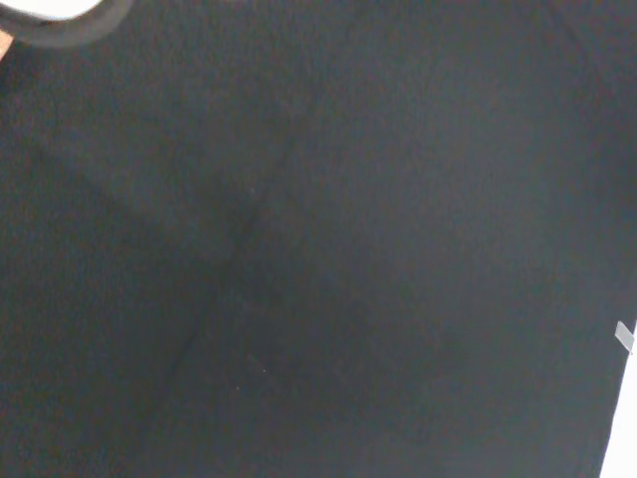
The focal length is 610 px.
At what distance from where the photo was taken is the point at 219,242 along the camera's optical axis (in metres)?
0.362

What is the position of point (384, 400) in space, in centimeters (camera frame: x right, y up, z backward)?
(4.6, -11.7, -44.2)

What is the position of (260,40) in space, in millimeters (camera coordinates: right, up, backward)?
(-38, 125, -382)

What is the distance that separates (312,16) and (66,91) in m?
0.173

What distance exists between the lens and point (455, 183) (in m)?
0.497

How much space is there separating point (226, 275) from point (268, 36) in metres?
0.153

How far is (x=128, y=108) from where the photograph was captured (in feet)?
1.081

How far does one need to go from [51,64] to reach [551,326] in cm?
47.5

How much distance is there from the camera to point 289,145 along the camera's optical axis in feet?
1.293

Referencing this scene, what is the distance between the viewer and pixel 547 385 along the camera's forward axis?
572 millimetres

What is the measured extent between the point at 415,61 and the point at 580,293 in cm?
30.1

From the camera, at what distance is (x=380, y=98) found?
0.446 metres

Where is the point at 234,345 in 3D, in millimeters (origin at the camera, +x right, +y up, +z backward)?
(-52, -63, -367)

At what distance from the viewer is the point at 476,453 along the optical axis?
50.4 cm

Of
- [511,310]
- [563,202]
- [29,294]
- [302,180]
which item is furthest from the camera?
[563,202]

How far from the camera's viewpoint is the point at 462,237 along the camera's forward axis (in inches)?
19.71

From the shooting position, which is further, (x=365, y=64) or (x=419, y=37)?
(x=419, y=37)

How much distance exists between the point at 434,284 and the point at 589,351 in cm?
24.2

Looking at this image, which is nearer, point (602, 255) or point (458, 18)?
point (458, 18)

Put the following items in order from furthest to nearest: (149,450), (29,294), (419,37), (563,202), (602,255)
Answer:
(602,255)
(563,202)
(419,37)
(149,450)
(29,294)

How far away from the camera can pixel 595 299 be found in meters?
0.628

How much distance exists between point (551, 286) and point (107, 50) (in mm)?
442

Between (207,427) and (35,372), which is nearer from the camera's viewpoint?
(35,372)
